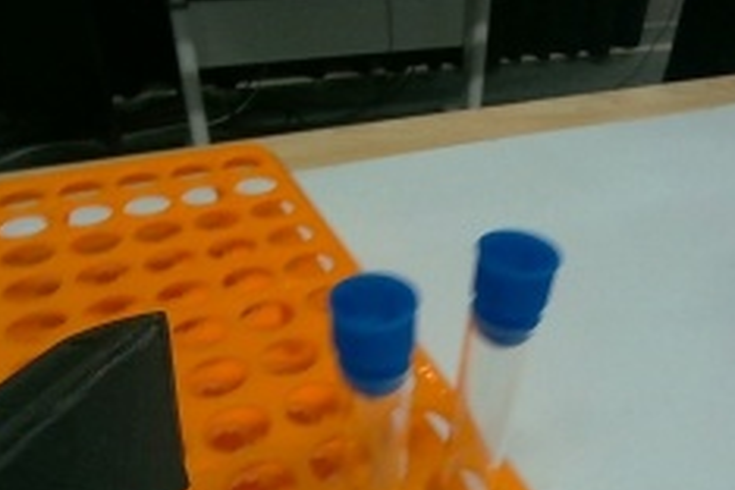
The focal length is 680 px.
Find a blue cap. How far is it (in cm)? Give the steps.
Position in the image: (375, 303)
Opposite edges: (373, 274), (373, 394)
Size in the image = 394 - 274 = 120 px
Actual size: about 2.2 cm
Distance = focal length * actual size / size in the image = 680 * 2.2 / 120 = 12.5 cm
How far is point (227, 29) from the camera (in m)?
1.598
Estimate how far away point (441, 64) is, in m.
2.323
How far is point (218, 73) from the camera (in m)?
2.028
